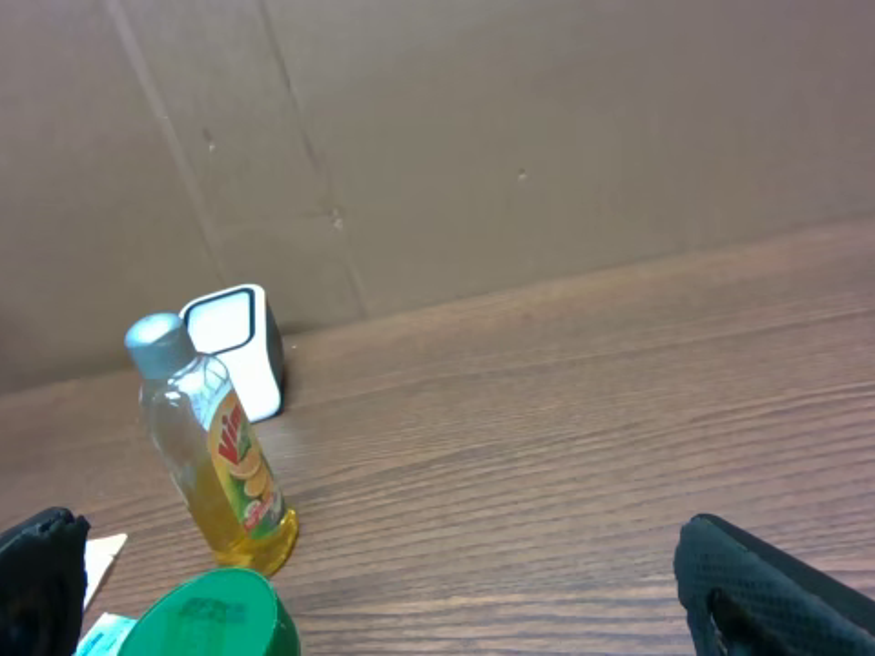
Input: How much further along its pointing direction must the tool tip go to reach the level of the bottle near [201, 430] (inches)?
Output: Still 7.5 inches.
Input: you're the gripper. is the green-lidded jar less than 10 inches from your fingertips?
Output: Yes
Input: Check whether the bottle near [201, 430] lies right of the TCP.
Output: No
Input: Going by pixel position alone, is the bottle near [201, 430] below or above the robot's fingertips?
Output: The bottle near [201, 430] appears above the robot's fingertips in the 2D image.
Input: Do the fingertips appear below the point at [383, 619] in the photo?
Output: No.
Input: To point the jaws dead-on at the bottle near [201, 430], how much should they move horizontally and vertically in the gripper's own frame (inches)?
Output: It's 4.1 inches left and 4.4 inches down.
